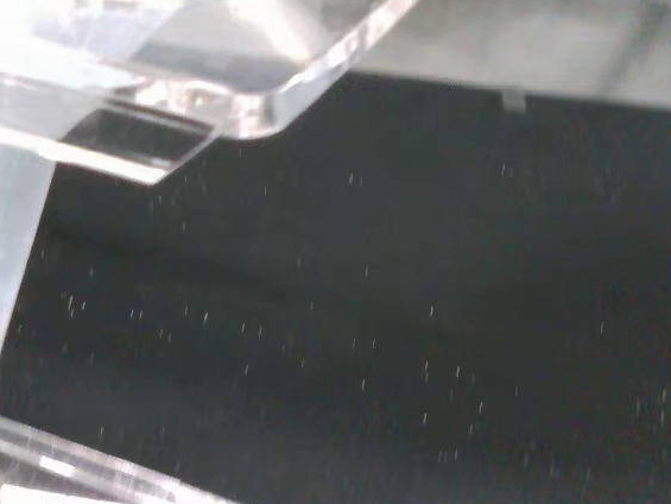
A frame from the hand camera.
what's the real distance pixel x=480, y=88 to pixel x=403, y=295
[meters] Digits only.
0.303
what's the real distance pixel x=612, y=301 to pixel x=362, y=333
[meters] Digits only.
0.137
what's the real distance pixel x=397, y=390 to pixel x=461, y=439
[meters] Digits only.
0.034
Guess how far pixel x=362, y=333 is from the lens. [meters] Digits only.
0.339
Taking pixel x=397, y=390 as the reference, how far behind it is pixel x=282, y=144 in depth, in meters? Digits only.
0.185
